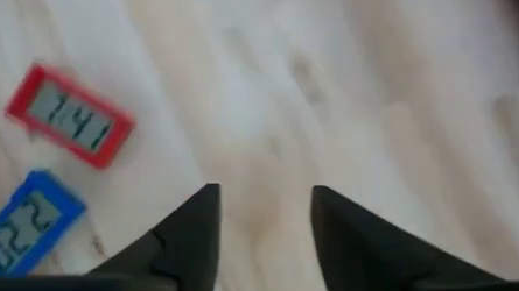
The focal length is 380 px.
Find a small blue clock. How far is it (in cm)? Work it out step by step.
Location: (1, 252)
Opposite edges: (0, 213), (44, 254)
Span in the image = sqrt((44 - 0)^2 + (254 - 213)^2) = 60 px
Real span ≈ 3.2 cm
Depth = focal length * real span / span in the image = 380 * 3.2 / 60 = 20.3 cm
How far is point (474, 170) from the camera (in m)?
0.226
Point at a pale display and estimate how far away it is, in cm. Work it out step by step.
Location: (58, 109)
Opposite edges: (37, 96), (105, 138)
Span in the image = sqrt((105 - 37)^2 + (138 - 96)^2) = 80 px
Real span ≈ 4.5 cm
Depth = focal length * real span / span in the image = 380 * 4.5 / 80 = 21.4 cm
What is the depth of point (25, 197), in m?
0.199
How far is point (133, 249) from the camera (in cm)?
6.7
